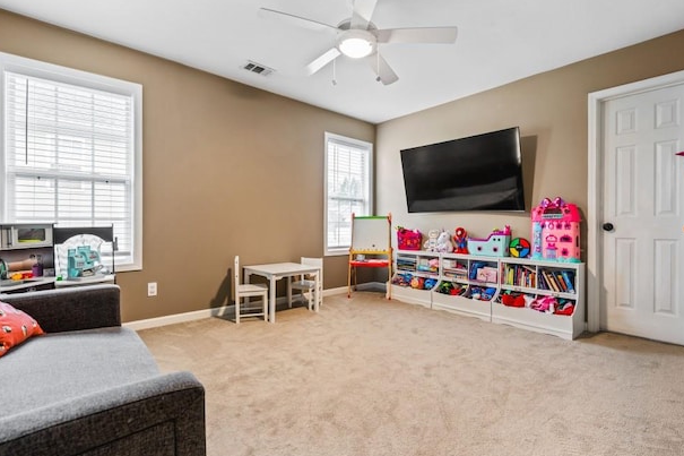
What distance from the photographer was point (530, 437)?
160 cm

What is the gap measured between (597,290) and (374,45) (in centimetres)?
291

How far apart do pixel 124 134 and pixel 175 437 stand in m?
3.03

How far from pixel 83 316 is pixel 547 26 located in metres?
3.65

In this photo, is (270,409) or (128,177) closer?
(270,409)

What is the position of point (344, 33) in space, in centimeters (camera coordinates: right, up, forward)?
(2, 129, 227)

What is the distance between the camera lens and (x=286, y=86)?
3853mm

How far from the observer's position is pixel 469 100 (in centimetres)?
408

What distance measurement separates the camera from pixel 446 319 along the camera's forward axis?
3.52 meters

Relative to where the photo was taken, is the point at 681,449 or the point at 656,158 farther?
the point at 656,158

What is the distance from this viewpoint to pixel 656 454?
148cm

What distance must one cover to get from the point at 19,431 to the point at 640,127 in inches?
163

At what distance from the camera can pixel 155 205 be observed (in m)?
3.22

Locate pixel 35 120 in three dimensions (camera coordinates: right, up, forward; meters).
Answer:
(-2.37, 0.83, 2.68)

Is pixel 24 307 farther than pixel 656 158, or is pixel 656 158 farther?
pixel 656 158

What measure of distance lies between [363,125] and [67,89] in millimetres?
3466

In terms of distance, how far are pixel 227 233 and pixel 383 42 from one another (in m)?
2.43

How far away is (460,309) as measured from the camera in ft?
12.3

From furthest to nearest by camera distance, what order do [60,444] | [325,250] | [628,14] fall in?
[325,250]
[628,14]
[60,444]

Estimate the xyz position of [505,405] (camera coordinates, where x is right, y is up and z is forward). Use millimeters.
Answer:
(892, -963, 1862)

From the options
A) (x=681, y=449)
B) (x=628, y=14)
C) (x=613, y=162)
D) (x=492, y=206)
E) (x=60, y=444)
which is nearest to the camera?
(x=60, y=444)

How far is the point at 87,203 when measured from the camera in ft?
9.66

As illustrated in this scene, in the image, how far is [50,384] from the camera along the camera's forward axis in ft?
3.85
